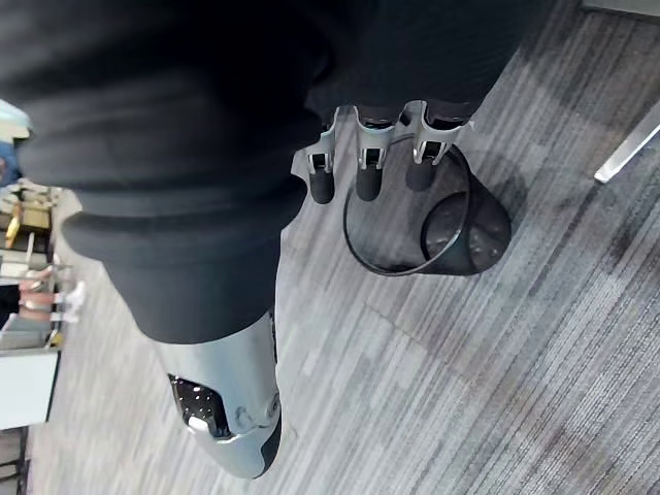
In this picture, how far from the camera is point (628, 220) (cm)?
46.1 cm.
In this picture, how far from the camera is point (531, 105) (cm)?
57.2 cm.
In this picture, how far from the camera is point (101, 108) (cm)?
5.6 cm.
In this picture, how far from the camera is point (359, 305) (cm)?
80.1 cm.
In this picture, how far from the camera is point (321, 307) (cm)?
89.9 cm.
